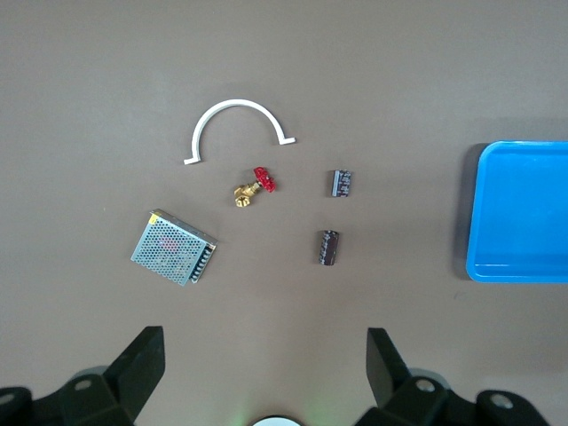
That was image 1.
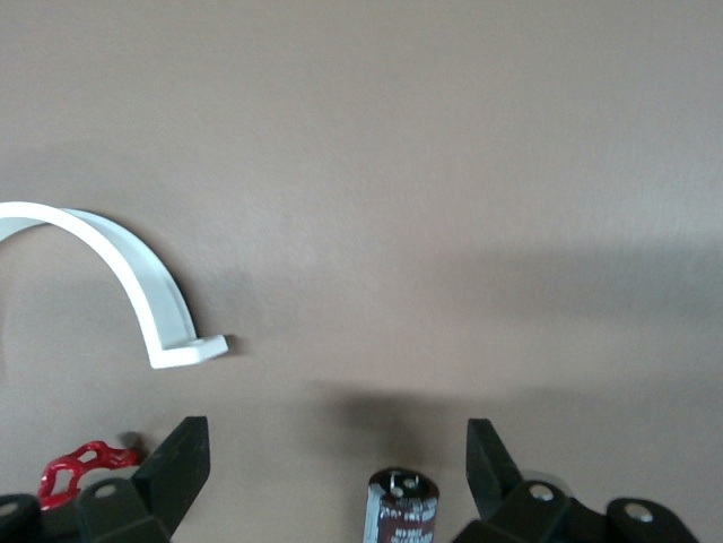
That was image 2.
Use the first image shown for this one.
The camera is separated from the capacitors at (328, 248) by 0.64 m.
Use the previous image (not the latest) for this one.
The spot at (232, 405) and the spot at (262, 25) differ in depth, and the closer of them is the spot at (262, 25).
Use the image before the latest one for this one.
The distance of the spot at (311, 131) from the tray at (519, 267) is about 0.49 m.
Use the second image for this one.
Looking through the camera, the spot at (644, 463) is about 0.18 m away.
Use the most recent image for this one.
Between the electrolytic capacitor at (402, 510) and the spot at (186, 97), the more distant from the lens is the spot at (186, 97).
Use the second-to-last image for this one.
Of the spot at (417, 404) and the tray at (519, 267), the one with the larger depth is the tray at (519, 267).
